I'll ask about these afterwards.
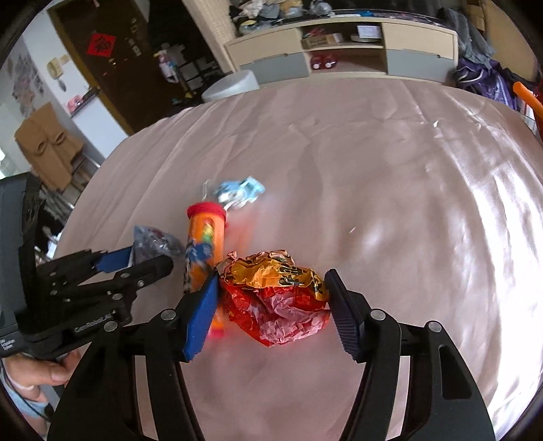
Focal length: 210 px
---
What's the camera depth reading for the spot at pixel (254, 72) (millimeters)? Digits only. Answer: 1146
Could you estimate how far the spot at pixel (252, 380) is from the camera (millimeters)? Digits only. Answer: 104
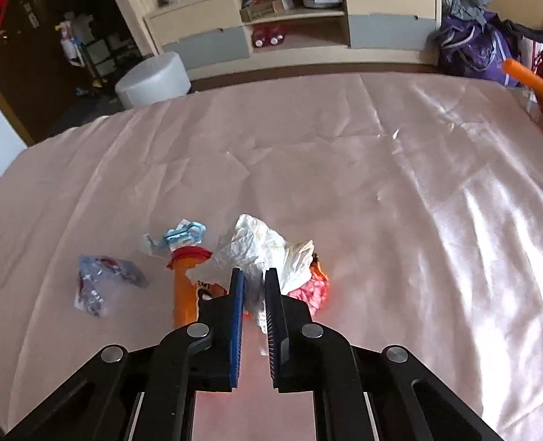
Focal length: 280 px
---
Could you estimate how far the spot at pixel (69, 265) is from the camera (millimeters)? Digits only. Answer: 232
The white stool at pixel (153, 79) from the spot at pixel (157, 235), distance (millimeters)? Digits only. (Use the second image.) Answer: 1002
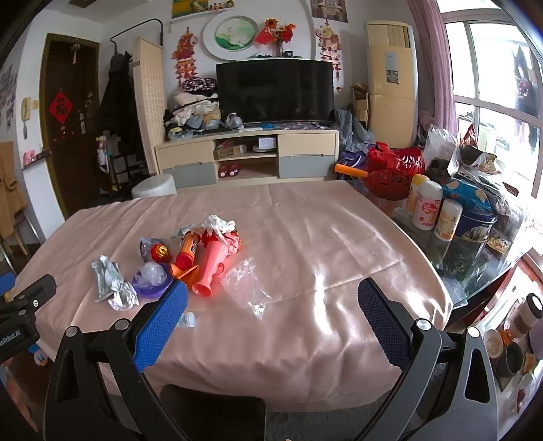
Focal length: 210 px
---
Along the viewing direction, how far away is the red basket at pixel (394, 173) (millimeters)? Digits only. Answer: 448
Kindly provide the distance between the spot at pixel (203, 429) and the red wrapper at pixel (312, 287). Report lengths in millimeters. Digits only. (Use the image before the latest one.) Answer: 118
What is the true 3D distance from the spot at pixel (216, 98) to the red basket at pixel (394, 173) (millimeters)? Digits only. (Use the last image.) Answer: 1721
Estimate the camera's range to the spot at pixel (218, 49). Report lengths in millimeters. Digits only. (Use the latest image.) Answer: 1468
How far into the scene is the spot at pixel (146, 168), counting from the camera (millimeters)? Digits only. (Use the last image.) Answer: 1815
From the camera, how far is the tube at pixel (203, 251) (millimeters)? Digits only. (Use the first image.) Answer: 133
